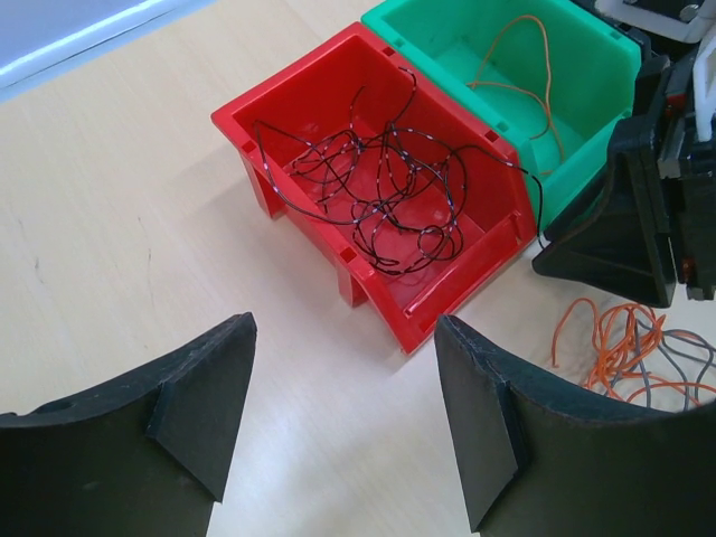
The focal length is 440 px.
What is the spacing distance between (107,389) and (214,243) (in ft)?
0.792

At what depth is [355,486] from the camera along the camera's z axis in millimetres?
260

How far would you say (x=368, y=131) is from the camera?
0.337 m

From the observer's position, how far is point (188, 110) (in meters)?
0.356

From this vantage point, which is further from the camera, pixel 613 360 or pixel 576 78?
pixel 576 78

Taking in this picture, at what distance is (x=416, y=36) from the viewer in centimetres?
32.9

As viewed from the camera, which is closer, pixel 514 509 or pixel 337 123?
pixel 514 509

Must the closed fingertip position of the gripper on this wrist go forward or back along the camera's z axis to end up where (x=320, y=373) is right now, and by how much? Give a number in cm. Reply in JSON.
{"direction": "forward", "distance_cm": 13.4}

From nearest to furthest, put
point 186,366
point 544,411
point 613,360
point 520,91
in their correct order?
point 544,411 < point 186,366 < point 613,360 < point 520,91

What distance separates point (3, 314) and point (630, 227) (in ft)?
1.274

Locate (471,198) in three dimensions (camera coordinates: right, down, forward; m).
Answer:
(0.077, -0.053, 0.306)

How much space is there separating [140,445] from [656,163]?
0.197m

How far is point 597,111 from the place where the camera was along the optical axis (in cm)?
32.5

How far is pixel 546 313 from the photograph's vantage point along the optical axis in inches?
11.71

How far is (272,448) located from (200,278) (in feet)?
0.410

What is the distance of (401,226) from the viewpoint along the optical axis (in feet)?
1.026

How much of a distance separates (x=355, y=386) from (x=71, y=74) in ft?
1.164

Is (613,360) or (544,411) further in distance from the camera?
(613,360)

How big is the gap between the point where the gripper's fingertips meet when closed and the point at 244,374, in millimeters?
36

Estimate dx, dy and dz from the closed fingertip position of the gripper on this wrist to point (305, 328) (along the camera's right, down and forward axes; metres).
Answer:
(-0.031, 0.020, 0.144)

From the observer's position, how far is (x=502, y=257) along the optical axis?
0.278 meters

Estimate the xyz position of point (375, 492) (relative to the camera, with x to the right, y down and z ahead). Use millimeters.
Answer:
(8, 129, 259)

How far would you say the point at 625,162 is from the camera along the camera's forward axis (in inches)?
7.07

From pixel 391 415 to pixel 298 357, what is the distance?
0.070 metres

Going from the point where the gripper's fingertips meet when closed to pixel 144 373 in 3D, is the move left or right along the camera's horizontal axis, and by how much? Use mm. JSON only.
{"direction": "left", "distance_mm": 41}

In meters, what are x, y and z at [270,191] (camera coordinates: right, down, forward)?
(-0.062, -0.056, 0.298)

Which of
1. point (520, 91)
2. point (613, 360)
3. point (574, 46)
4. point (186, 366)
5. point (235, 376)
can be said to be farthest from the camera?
point (520, 91)
